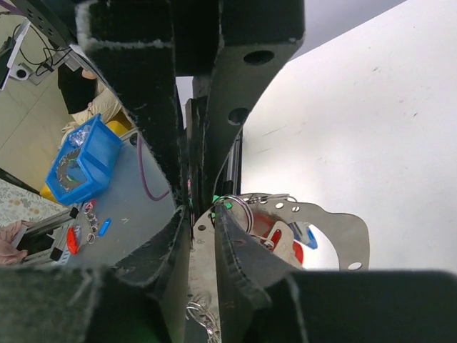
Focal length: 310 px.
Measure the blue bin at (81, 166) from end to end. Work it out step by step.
Actual size ≈ 26.0 cm
Edge pixels: (65, 205), (104, 124)
Size in the image = √((104 - 65)² + (205 - 124)²) = 90 px
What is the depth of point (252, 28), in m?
0.072
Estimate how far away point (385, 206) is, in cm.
36.3
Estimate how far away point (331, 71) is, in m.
0.573
